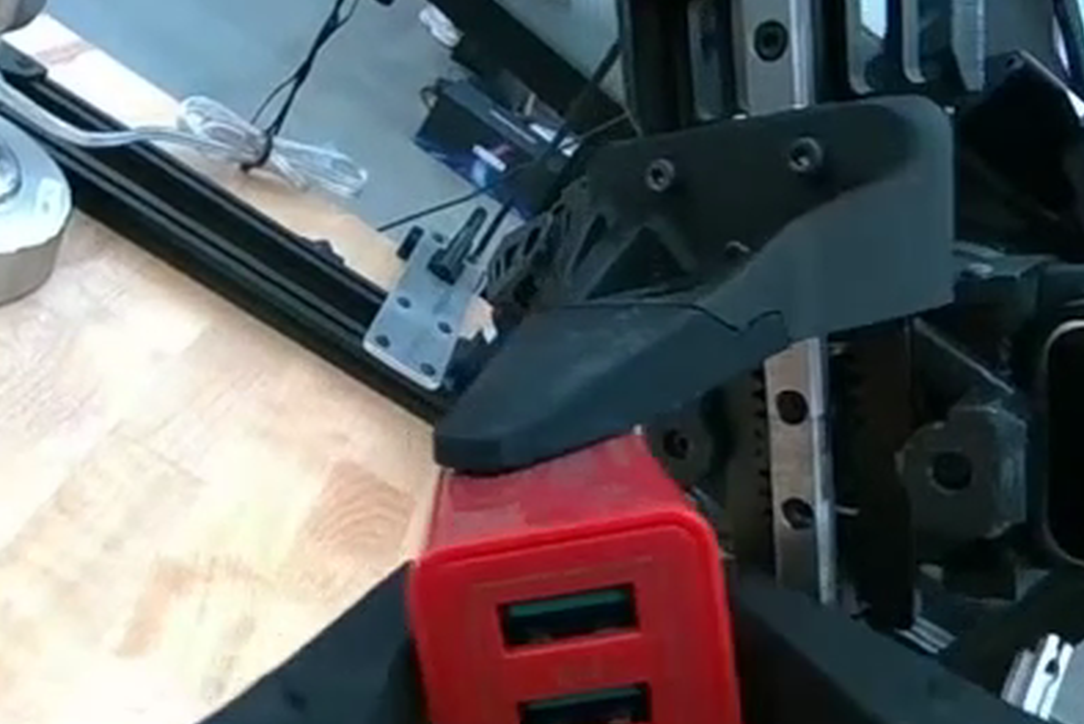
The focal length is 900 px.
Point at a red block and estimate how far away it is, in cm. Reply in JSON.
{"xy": [570, 629], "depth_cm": 8.1}
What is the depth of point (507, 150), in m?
2.92
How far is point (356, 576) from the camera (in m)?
0.41
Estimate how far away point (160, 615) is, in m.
0.34
